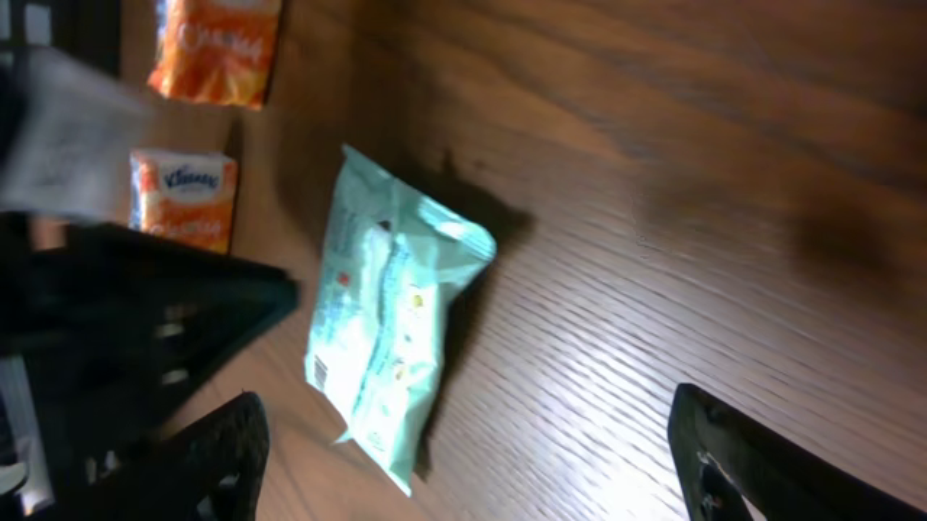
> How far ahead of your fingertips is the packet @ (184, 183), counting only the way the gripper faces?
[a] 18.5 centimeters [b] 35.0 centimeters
[a]
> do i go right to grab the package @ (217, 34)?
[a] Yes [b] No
[b]
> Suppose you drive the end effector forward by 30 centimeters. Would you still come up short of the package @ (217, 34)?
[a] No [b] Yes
[a]
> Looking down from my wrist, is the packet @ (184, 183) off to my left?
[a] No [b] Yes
[b]
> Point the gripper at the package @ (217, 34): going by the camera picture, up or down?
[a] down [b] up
[b]
